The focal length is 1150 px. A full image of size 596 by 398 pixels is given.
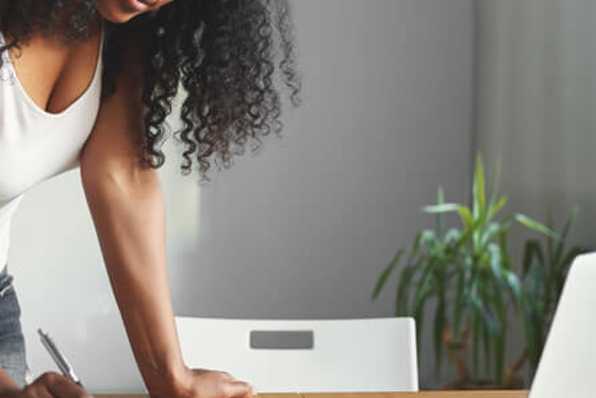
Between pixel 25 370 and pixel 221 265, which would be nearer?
pixel 25 370

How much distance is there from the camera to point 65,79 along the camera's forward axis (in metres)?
1.28

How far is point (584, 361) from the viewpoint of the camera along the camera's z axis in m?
0.88

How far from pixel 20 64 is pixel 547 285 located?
2.48m

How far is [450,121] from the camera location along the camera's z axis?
4576mm

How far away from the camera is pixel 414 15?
4.51 metres

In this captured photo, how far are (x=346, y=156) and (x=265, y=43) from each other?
309cm

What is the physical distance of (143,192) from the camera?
134cm

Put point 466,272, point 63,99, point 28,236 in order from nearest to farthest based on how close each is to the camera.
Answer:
point 63,99 < point 466,272 < point 28,236

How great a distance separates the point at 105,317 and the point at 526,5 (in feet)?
6.32

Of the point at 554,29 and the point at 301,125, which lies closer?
the point at 554,29

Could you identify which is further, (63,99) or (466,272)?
(466,272)

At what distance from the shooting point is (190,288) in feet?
14.7

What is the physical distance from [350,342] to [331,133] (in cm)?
290

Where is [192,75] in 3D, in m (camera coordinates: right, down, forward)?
(-0.13, -0.15, 1.42)

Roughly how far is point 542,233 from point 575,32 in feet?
2.13

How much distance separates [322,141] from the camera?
453 centimetres

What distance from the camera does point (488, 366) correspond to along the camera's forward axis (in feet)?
12.0

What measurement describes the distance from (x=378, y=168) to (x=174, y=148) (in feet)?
2.64

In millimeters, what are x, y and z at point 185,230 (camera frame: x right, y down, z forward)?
(-440, 126, 4482)

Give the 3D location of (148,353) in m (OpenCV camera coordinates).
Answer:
(-0.16, 0.17, 1.25)

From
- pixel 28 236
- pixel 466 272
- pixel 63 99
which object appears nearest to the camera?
pixel 63 99

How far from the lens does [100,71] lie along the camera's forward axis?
4.34ft
